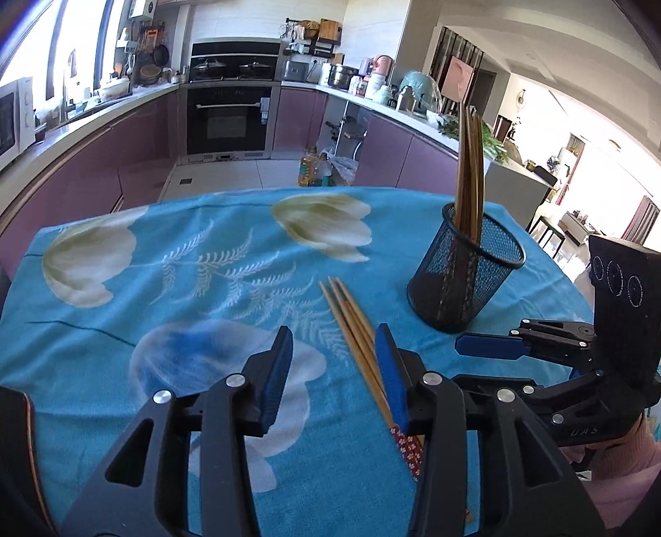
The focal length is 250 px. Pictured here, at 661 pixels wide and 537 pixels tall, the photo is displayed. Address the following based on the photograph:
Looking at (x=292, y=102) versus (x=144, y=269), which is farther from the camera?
(x=292, y=102)

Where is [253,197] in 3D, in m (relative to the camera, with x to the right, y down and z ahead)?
(-0.100, -0.087, 0.299)

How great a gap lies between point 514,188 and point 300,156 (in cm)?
204.2

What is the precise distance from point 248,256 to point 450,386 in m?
0.216

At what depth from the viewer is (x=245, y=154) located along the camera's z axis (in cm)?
213.3

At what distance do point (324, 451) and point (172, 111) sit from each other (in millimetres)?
2365

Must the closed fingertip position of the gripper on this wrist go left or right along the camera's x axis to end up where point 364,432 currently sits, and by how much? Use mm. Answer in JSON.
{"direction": "right", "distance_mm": 21}

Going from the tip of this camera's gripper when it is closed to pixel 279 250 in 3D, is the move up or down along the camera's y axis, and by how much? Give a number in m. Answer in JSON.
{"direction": "up", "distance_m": 0.051}

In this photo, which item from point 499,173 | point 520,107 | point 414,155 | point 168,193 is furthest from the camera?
point 520,107

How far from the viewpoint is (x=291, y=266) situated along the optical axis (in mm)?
247

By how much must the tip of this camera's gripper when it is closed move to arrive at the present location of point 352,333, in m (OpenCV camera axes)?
(0.016, 0.020, 0.075)

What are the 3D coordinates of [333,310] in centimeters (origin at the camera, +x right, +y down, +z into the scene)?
(0.0, 3.7, 22.0)

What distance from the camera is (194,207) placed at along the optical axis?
0.847 feet

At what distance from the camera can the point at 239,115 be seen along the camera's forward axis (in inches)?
72.42

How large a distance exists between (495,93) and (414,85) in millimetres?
3393

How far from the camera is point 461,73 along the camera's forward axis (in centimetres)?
250.7

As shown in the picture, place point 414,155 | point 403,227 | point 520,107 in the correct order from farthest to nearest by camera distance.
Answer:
point 520,107, point 414,155, point 403,227

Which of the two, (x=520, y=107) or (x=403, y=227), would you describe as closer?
(x=403, y=227)

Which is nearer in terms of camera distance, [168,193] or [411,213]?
[411,213]

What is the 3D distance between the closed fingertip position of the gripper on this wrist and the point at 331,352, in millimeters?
67

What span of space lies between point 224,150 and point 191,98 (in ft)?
2.022

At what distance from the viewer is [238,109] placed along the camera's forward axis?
1.799 meters

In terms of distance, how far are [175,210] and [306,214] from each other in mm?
159

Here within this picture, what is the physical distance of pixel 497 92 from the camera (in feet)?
9.751

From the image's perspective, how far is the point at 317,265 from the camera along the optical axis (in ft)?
0.842

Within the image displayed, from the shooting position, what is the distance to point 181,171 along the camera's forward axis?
1836 millimetres

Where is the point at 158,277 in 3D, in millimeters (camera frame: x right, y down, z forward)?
(-162, 10, 195)
